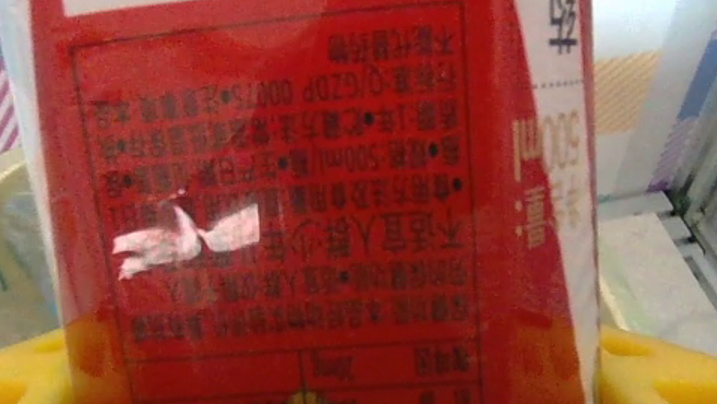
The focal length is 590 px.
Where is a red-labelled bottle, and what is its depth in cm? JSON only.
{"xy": [300, 140], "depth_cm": 5.5}
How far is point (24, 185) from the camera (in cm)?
24.2
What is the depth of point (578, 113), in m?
0.058
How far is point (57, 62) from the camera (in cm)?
5.5
